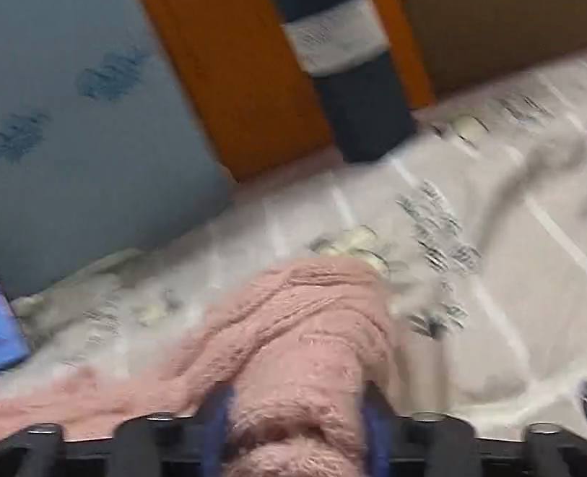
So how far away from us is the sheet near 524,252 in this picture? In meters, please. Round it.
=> 0.21 m.
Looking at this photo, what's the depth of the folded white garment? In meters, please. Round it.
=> Not in view.
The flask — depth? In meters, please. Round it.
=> 0.33 m.
